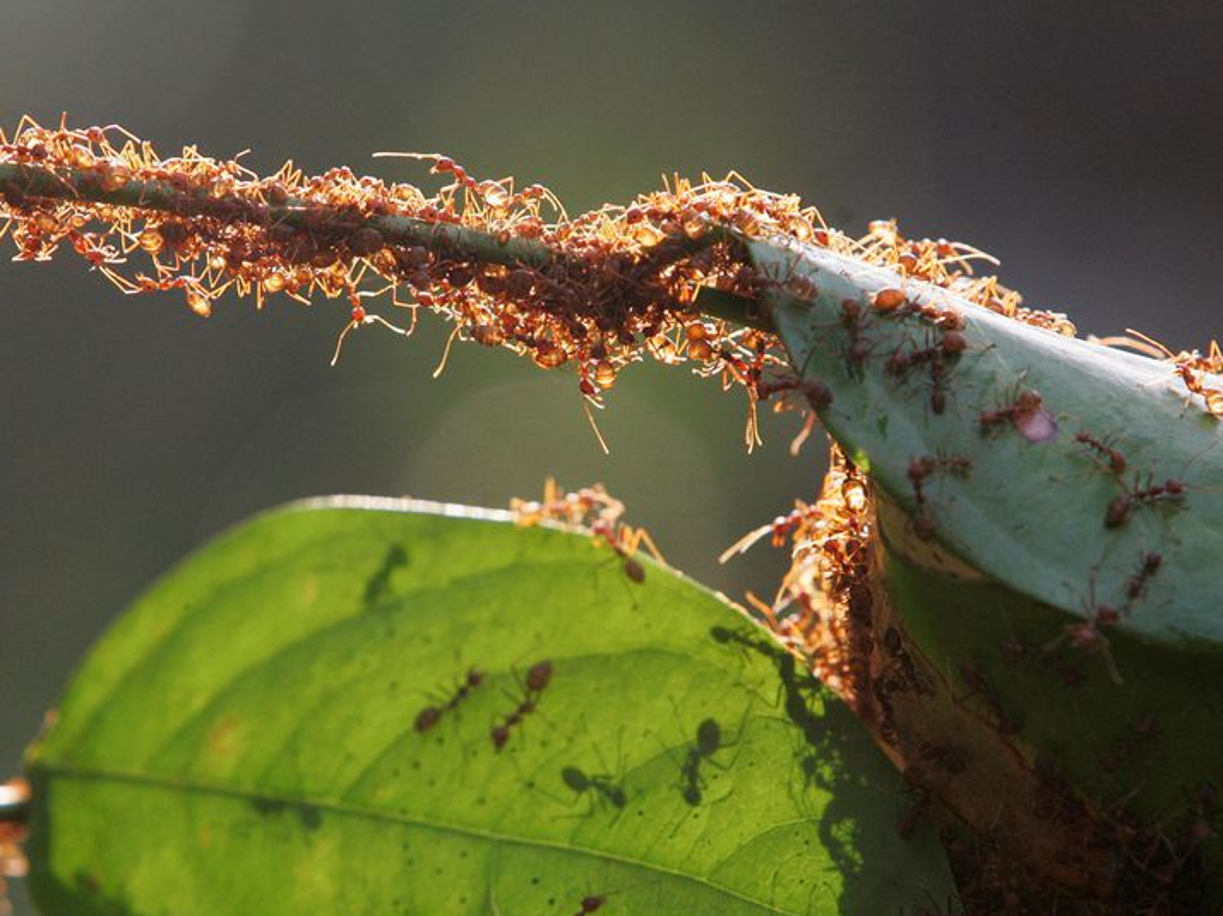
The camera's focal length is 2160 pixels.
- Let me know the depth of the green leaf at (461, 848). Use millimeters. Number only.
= 203
